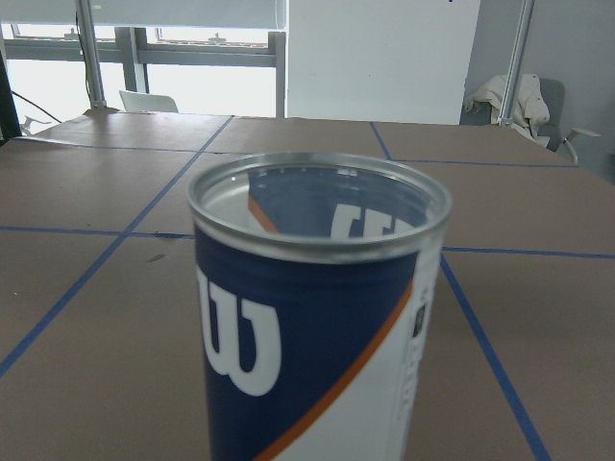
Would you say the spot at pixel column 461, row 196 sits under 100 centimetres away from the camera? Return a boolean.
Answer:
True
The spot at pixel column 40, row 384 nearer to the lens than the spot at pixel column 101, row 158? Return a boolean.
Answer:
True
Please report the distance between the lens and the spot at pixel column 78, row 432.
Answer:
30.1 centimetres.
